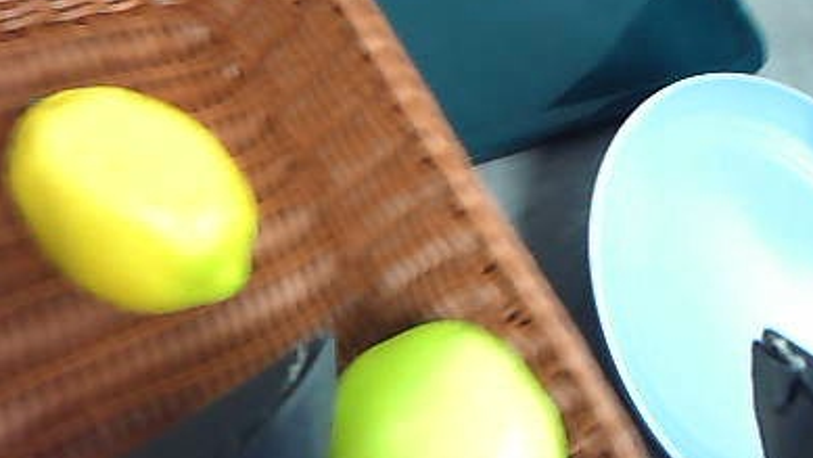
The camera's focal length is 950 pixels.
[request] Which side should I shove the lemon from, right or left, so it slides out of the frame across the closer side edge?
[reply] right
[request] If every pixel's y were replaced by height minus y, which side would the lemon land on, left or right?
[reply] left
